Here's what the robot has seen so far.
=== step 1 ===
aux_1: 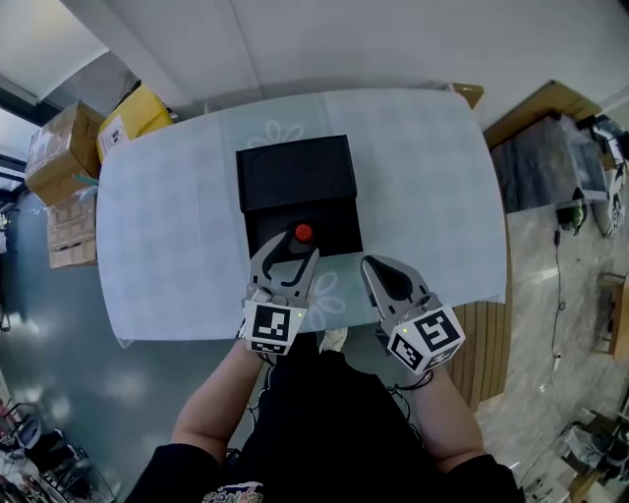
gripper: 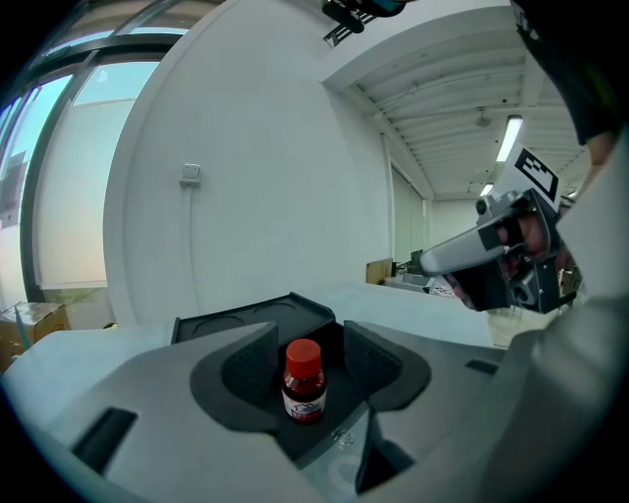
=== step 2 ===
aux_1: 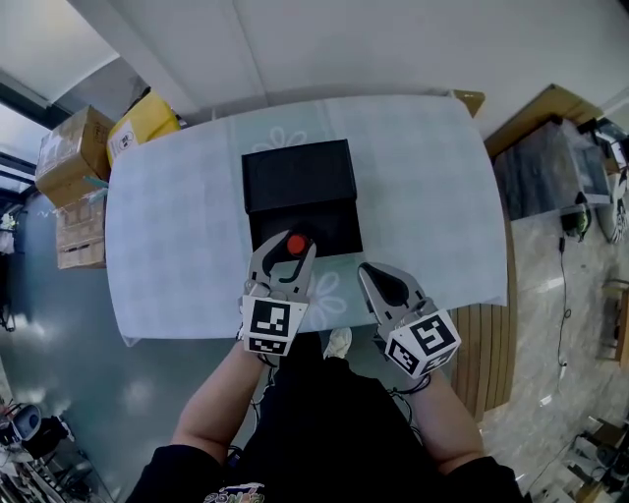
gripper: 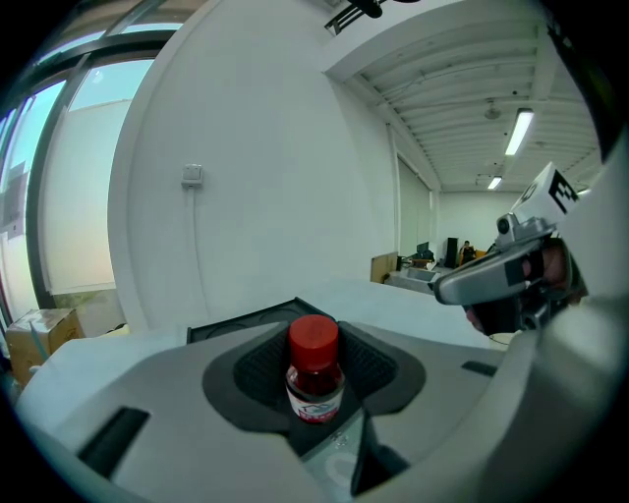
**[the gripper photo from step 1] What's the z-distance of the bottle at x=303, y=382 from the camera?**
11.6 cm

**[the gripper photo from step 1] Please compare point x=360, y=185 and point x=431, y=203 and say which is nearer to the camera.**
Point x=360, y=185

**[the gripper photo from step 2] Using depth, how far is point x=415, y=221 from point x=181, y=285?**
371.7 cm

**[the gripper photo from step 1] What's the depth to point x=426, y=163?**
250.1 cm

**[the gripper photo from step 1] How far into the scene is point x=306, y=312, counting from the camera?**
27.0 cm

